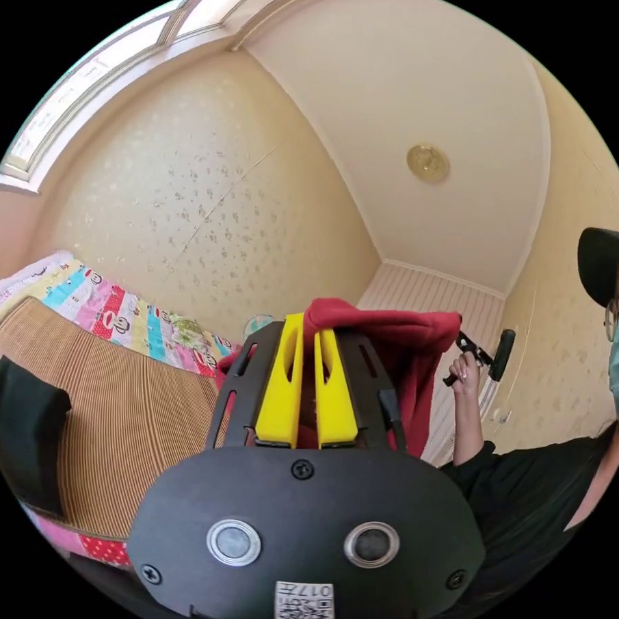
camera-to-point <261, 262> distance (cm) = 196
depth order point <394, 302> vs point <412, 196> - farther = point <394, 302>
camera-to-point <369, 287> distance (cm) = 331
3D distance between point <174, 291> and point <412, 196> (cm) = 273
point <261, 262>–point <416, 247> distance (cm) = 228
